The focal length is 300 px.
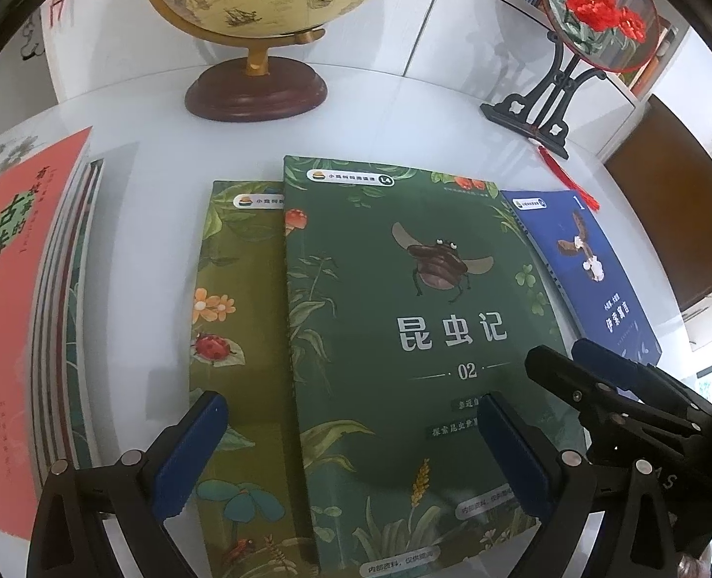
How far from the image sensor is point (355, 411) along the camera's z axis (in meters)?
0.117

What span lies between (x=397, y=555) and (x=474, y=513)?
0.041 meters

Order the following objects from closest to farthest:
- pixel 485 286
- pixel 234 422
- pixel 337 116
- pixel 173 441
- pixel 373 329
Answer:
1. pixel 173 441
2. pixel 234 422
3. pixel 373 329
4. pixel 485 286
5. pixel 337 116

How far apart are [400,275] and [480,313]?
0.164ft

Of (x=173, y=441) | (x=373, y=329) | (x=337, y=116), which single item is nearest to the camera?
(x=173, y=441)

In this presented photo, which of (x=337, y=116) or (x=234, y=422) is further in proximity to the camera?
(x=337, y=116)

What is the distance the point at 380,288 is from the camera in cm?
14.8

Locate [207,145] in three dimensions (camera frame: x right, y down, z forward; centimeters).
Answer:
(-11.0, -10.9, 18.8)

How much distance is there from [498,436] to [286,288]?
11.1 centimetres

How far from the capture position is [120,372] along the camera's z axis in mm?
107

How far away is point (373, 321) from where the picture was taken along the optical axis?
0.456 feet

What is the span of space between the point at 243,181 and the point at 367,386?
137 mm

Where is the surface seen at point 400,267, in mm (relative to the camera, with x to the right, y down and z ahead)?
(23, -12, 157)

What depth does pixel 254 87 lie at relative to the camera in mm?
209

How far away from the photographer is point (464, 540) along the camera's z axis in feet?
0.317

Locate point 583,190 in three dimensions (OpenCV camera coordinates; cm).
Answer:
(32.0, -14.4, 31.8)

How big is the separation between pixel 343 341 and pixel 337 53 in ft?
1.188

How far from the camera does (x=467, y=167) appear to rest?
0.245 metres

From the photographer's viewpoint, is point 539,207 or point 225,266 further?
point 539,207

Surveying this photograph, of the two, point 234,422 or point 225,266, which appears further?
point 225,266

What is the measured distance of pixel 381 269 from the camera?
154 millimetres

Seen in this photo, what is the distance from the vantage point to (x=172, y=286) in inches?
5.26

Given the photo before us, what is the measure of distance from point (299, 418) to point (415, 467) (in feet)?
0.178
